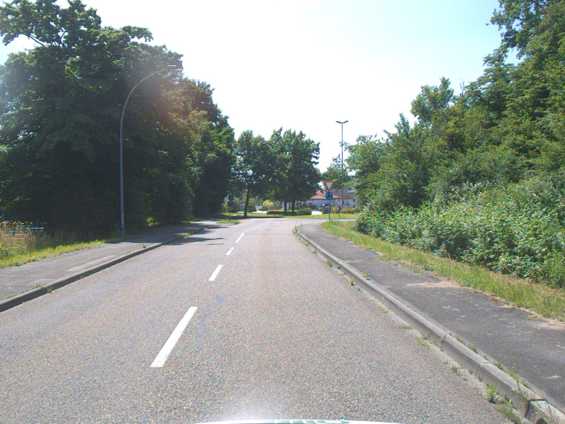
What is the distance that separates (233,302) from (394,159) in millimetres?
26214

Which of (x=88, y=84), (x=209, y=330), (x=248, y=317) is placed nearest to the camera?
(x=209, y=330)

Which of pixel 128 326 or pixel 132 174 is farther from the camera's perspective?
pixel 132 174

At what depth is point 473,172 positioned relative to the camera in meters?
28.7

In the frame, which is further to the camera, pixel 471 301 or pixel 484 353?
pixel 471 301

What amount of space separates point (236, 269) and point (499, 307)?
694 cm

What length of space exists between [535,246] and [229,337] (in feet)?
35.1

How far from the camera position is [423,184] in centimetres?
3151

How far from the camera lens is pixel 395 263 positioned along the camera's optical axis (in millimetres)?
13701

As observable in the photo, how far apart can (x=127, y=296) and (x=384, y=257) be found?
7394 millimetres

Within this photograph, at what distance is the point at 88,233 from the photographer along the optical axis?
1170 inches

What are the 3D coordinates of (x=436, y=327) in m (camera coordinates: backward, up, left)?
(-6.81, -1.30, -1.83)

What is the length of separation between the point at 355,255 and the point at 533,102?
70.4 feet

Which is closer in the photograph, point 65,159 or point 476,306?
point 476,306

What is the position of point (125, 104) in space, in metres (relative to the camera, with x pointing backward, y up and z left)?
(-26.34, 4.77, 7.28)

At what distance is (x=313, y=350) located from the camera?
6.00 m

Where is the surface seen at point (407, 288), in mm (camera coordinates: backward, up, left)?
(-9842, -1246, -2149)

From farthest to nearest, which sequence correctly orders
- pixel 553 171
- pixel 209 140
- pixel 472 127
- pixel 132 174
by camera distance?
1. pixel 209 140
2. pixel 472 127
3. pixel 132 174
4. pixel 553 171

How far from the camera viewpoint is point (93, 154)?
27.3 metres

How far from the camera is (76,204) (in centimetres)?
3014

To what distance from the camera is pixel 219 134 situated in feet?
237

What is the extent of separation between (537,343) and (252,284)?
609 centimetres

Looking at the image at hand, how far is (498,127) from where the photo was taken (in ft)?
120
